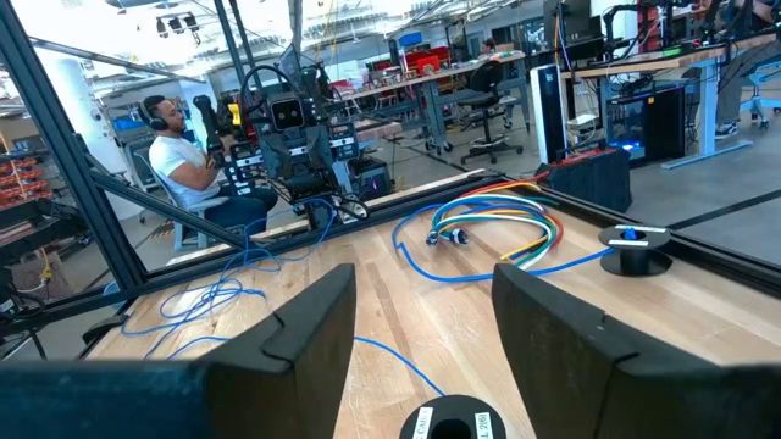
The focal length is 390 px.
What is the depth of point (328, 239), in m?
0.754
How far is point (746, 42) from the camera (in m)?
2.532
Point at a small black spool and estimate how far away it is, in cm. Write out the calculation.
Position in the image: (457, 416)
Endpoints: (408, 417), (499, 417)
Apparent span = 499 − 408 = 91 px
Actual span ≈ 6.1 cm
Depth = focal length × actual span / apparent span = 390 × 6.1 / 91 = 26.1 cm
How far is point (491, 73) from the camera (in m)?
3.823
